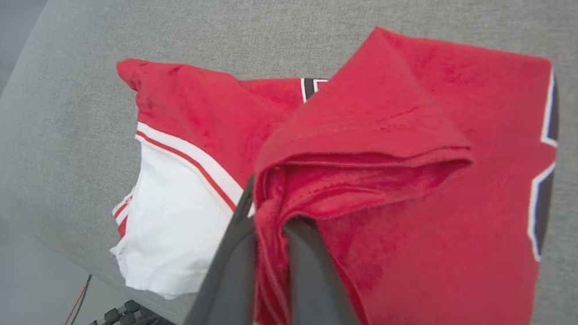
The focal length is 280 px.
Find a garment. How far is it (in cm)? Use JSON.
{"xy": [434, 281], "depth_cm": 13.7}
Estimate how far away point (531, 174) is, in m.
0.135
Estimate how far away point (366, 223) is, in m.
0.145
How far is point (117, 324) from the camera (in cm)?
48.2
